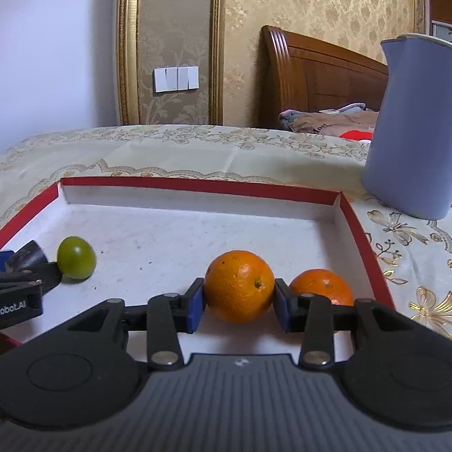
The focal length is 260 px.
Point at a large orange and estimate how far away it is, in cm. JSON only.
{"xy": [239, 283], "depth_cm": 11.9}
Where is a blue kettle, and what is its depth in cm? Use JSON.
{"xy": [417, 162], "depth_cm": 25.6}
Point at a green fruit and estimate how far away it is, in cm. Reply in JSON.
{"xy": [75, 253], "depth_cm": 15.8}
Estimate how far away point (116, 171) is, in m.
0.346
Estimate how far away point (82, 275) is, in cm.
16.5
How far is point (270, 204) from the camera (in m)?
0.250
